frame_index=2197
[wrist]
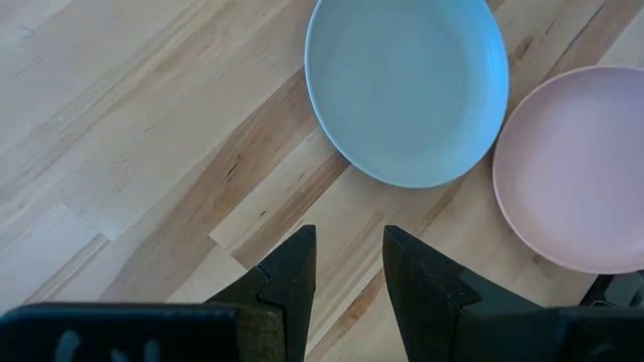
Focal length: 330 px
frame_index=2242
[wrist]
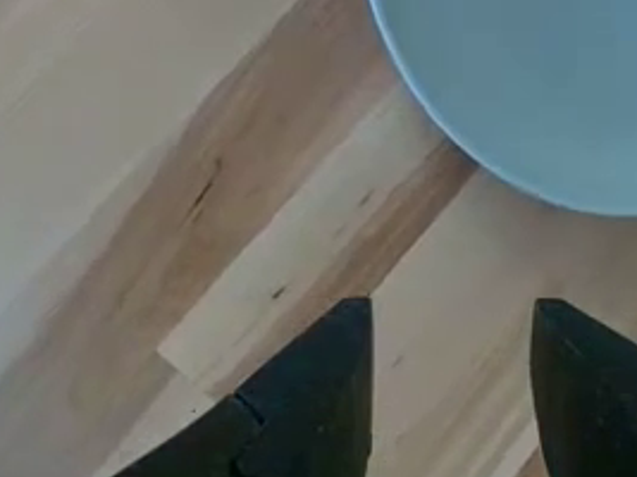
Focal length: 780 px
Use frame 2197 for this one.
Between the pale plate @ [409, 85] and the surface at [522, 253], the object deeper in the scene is the surface at [522, 253].
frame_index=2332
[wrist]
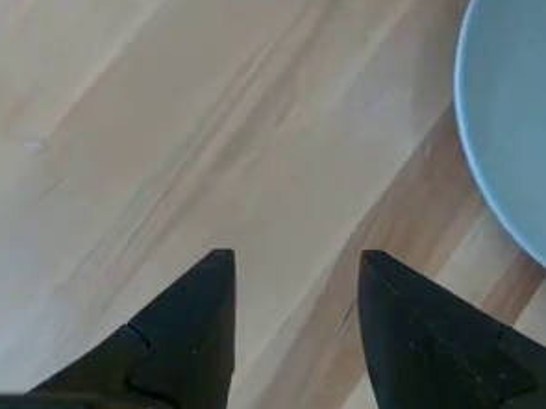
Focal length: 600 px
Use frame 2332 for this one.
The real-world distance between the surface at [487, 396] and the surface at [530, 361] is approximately 0.8 centimeters.
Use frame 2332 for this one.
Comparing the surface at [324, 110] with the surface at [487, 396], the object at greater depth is the surface at [324, 110].
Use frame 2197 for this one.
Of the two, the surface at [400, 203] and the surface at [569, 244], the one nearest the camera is the surface at [400, 203].
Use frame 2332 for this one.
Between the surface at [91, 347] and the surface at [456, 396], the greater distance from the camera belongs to the surface at [91, 347].
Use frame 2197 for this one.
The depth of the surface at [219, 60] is 25.1 centimeters.
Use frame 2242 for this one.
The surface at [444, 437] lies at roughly 28.3 centimeters from the camera.
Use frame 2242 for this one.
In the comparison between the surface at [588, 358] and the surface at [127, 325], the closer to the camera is the surface at [588, 358].
